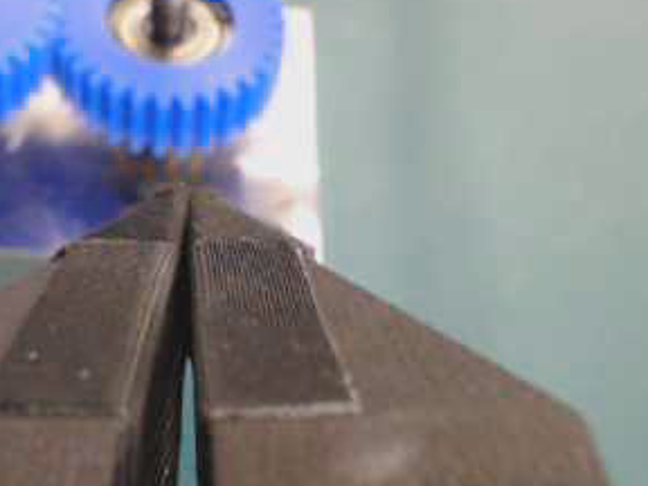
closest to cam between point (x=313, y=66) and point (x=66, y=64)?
point (x=66, y=64)
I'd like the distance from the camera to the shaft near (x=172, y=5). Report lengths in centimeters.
about 38 cm
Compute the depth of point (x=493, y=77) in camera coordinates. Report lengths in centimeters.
about 49 cm
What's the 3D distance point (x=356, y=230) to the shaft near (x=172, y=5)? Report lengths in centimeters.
about 10 cm
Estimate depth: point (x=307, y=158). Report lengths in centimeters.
about 43 cm
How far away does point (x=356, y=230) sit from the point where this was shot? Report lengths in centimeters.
about 44 cm
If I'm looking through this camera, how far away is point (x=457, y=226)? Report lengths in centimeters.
about 45 cm
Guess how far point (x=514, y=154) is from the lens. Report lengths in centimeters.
about 47 cm
